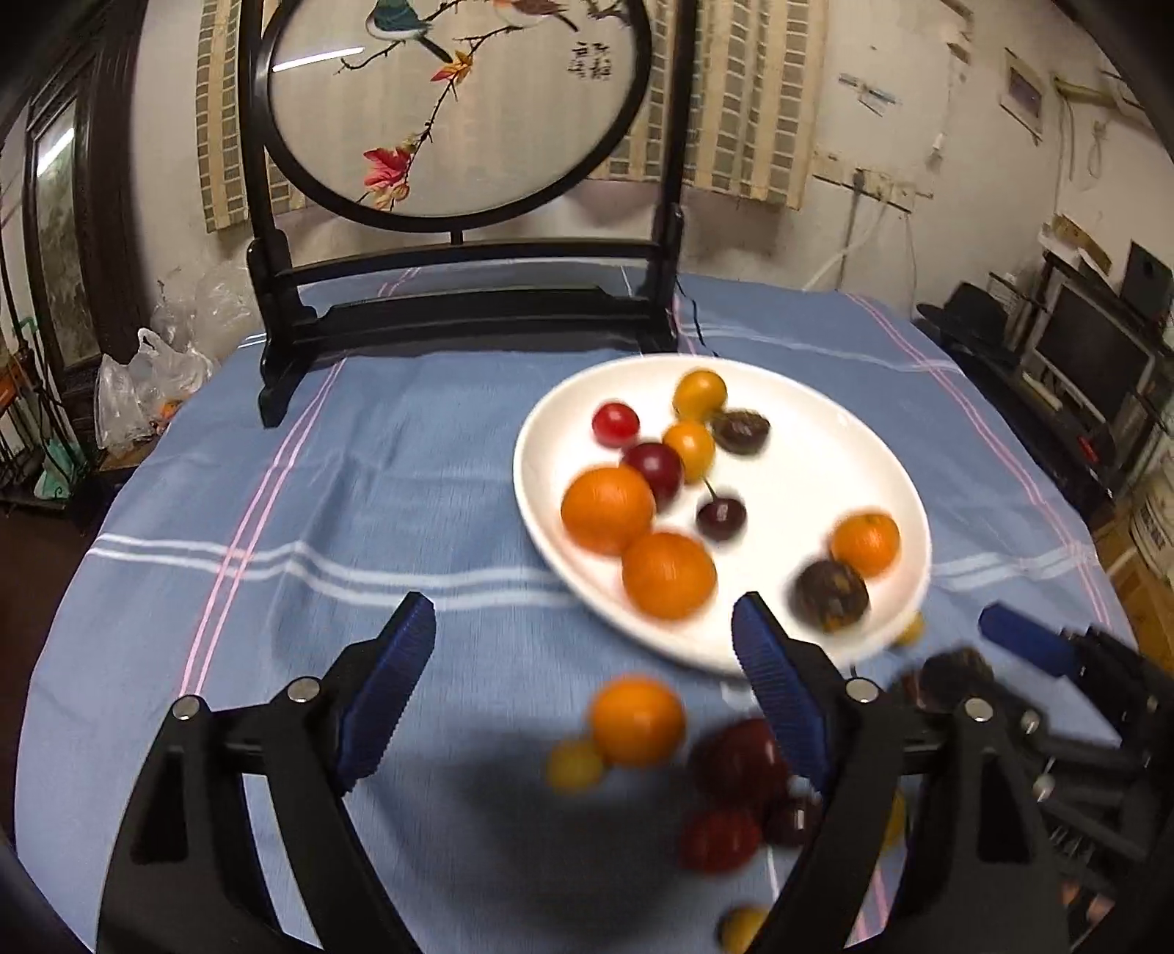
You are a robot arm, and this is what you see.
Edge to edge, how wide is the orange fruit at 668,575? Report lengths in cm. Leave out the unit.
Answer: 3.9
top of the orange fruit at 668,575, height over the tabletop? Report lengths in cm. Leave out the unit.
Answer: 4.4
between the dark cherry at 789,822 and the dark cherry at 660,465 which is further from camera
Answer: dark cherry at 660,465
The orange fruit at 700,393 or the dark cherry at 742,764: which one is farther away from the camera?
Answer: orange fruit
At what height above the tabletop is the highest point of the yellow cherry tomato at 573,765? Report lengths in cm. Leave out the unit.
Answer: 1.7
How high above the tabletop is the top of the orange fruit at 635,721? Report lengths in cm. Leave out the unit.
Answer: 3.1
